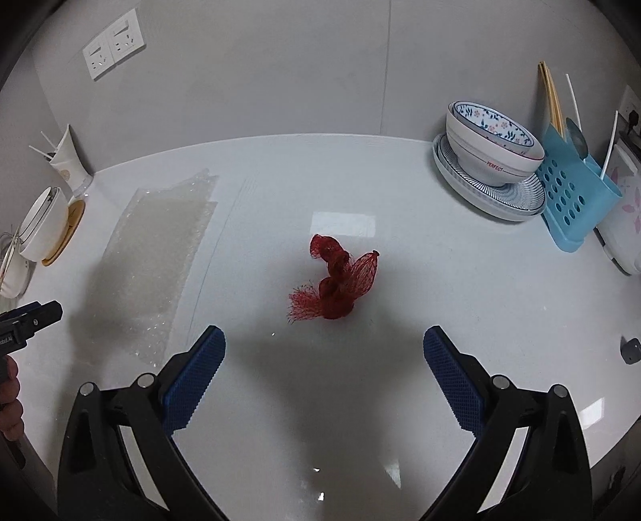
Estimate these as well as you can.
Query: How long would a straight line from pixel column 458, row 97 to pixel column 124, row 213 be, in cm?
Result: 56.7
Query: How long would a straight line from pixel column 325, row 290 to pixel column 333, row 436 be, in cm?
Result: 12.3
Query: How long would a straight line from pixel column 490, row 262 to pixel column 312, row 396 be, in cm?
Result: 23.0
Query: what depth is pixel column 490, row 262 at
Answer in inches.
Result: 9.2
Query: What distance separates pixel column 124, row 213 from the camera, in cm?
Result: 30.8
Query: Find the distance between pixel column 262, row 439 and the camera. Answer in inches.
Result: 6.2
